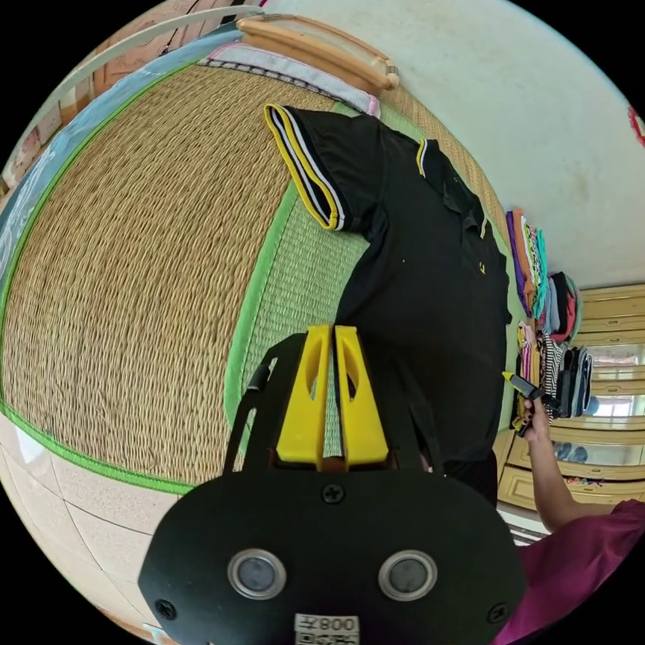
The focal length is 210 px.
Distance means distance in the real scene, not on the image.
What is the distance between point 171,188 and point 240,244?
11.4cm

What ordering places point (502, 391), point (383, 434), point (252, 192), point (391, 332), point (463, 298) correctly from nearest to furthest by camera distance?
point (383, 434) → point (252, 192) → point (391, 332) → point (463, 298) → point (502, 391)

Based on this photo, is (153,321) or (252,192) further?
(252,192)

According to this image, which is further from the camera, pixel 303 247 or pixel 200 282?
pixel 303 247

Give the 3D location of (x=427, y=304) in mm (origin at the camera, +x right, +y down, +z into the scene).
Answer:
(191, -34, 354)

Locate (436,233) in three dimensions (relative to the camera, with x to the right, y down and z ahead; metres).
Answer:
(0.240, -0.192, 0.386)

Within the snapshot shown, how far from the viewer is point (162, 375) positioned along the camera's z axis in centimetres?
16.6

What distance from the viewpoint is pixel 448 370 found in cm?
37.9

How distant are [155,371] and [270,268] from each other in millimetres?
161

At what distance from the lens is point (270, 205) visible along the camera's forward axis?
0.766ft

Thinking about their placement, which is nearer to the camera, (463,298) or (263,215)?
(263,215)

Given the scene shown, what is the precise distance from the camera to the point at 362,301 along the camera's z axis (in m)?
0.28

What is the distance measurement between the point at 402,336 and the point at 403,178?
0.32 meters

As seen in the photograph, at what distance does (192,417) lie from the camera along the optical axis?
0.575ft

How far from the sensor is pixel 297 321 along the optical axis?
0.23m

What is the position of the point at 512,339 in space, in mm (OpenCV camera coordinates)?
(843, 63, 696)

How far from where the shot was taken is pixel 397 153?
352 millimetres

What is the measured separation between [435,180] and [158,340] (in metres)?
0.62

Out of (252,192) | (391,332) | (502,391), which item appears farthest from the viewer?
(502,391)

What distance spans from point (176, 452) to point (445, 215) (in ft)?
2.13

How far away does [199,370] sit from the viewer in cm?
18.5

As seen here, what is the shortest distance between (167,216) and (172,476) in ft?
0.91

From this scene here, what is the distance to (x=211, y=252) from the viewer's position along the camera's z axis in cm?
19.8
